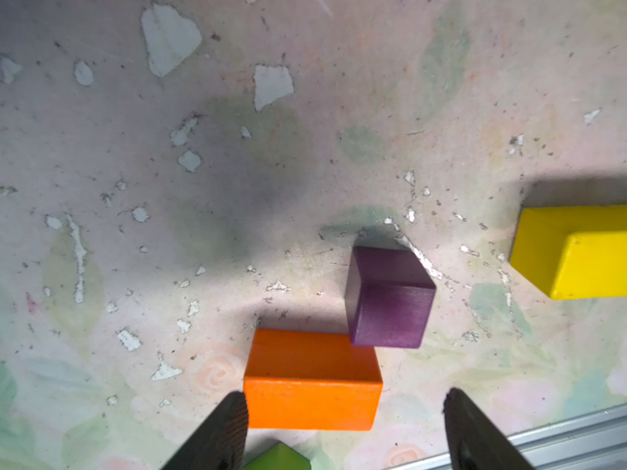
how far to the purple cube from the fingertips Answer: Around 1.3 inches
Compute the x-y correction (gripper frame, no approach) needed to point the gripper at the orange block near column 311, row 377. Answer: Left 0.6 inches, down 0.9 inches
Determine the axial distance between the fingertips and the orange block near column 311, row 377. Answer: Around 0.8 inches
